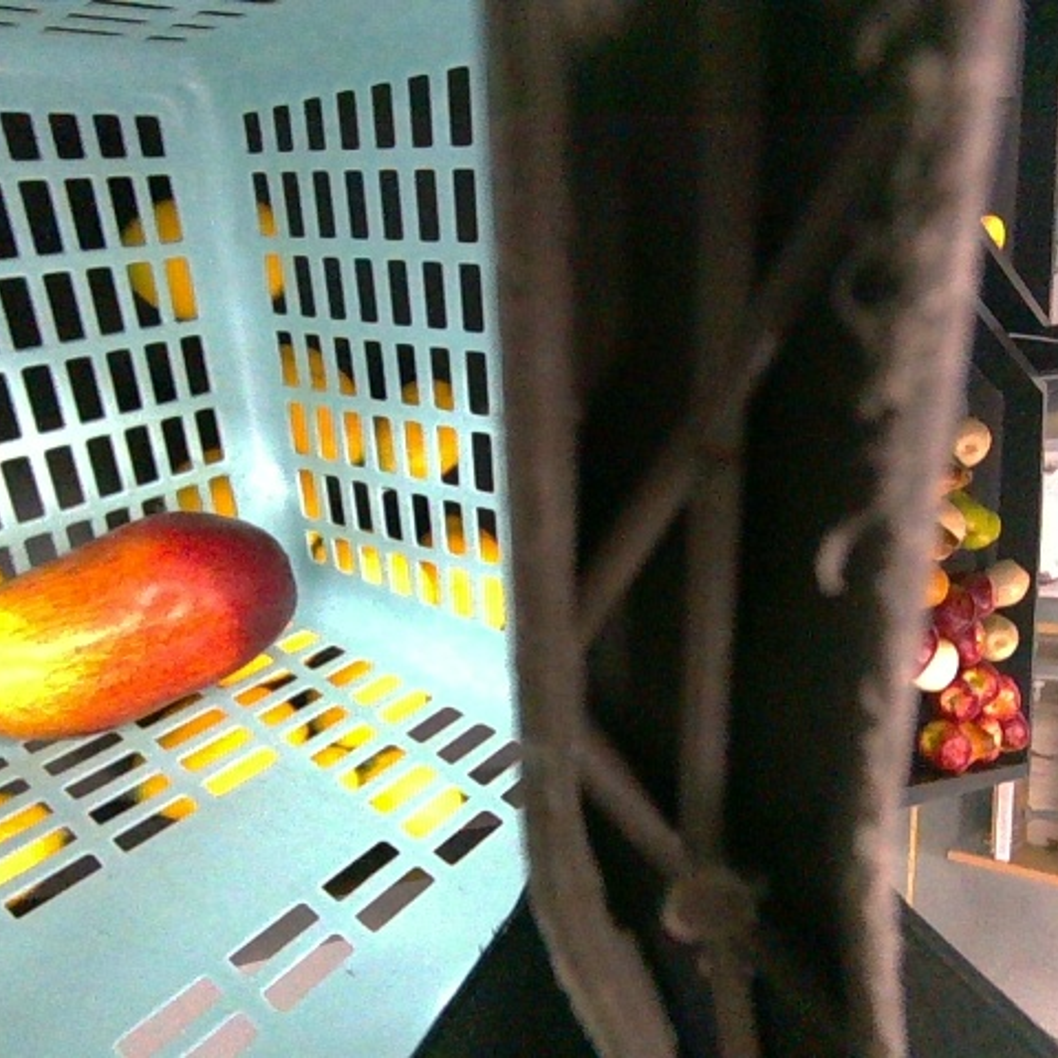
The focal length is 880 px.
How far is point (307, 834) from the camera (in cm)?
25.8
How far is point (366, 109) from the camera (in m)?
0.261
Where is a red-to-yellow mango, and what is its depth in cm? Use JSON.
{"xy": [113, 624], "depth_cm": 25.5}
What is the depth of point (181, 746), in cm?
28.2
